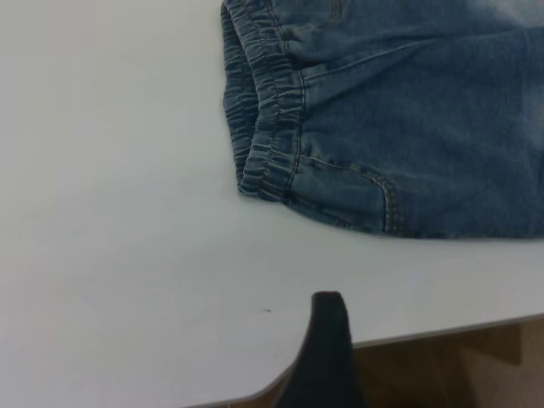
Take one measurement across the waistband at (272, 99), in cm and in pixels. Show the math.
True size: about 7.7 cm
Edges: (223, 101), (303, 99)
Apparent size = sqrt((303 - 223)^2 + (101 - 99)^2) = 80 px
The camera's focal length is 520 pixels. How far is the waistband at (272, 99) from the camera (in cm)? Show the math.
Depth = focal length * true size / apparent size = 520 * 7.7 / 80 = 50.0 cm
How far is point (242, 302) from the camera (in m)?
0.400
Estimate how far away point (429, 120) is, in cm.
46.0
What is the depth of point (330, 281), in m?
0.408
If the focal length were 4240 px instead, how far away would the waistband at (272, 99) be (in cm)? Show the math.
Depth = focal length * true size / apparent size = 4240 * 7.7 / 80 = 408.1 cm
